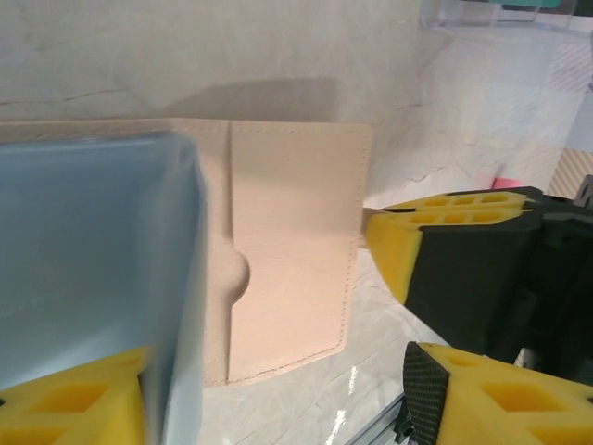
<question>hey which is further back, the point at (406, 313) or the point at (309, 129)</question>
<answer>The point at (406, 313)</answer>
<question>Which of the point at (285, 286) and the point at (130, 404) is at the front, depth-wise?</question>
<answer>The point at (130, 404)</answer>
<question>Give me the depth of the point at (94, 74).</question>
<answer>9.1 cm</answer>
